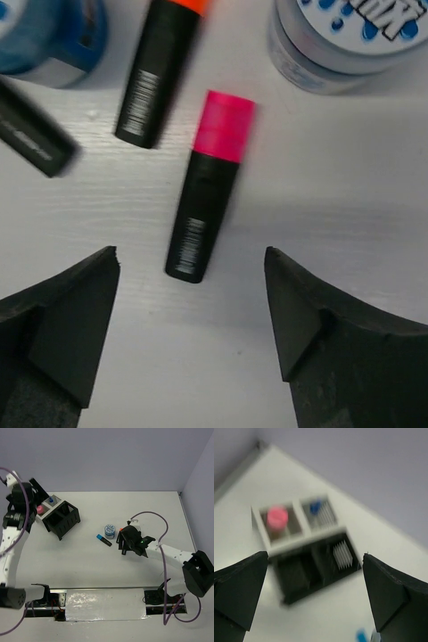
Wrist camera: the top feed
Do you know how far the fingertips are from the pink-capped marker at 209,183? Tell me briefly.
About 4.9 centimetres.
